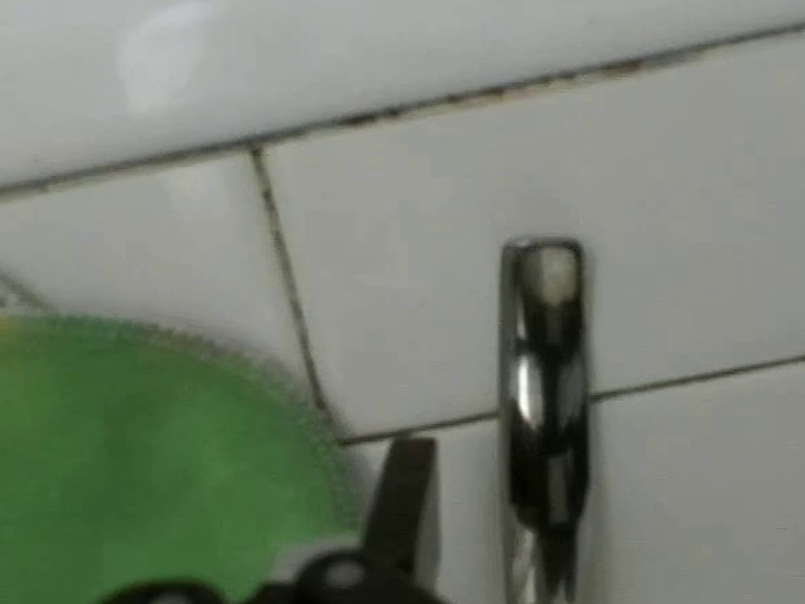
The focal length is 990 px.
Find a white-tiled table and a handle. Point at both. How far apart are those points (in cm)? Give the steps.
White-tiled table: at (774, 511), depth ~ 18.6 cm
Handle: at (545, 381), depth ~ 17.5 cm
Offset in the image plane ~ 5.0 cm
Depth offset = 18.6 - 17.5 = 1.1 cm
Total distance = sqrt(offset in the image plane**2 + depth offset**2) = sqrt(5.0**2 + 1.1**2) = 5.1 cm
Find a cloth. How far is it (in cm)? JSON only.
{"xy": [2, 511], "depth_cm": 16.7}
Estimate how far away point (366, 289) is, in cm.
17.5
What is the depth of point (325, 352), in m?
0.177
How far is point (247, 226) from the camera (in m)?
0.172
